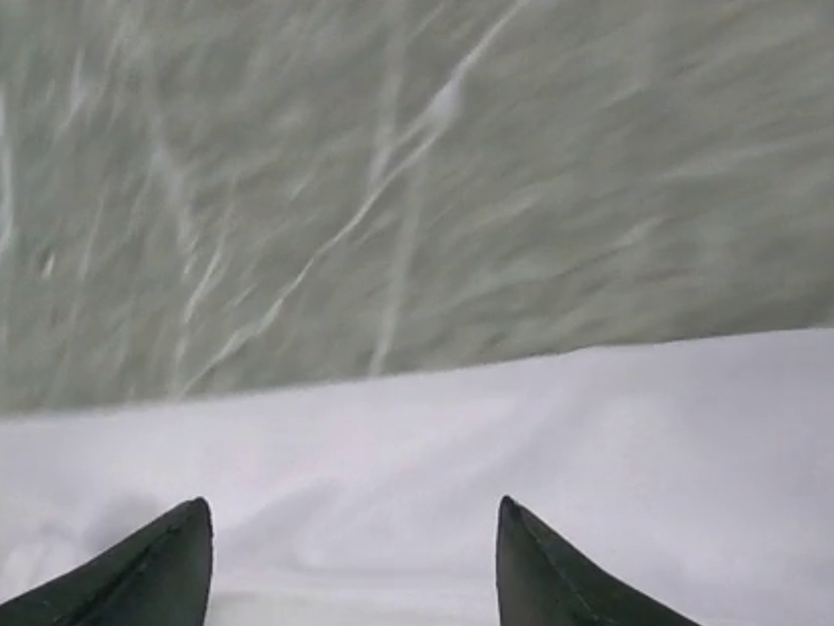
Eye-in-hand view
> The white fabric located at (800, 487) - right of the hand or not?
Yes
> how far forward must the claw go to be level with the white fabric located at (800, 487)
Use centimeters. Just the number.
7.2
